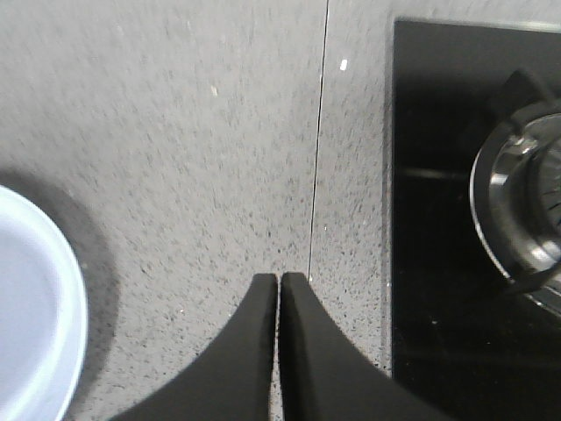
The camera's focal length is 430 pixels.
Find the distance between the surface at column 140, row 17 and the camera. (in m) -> 0.398 m
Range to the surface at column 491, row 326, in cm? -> 30.6 cm
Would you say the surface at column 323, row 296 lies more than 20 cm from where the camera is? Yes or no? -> Yes
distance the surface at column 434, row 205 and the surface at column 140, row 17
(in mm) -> 306 mm
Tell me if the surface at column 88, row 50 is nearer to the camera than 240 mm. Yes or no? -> No
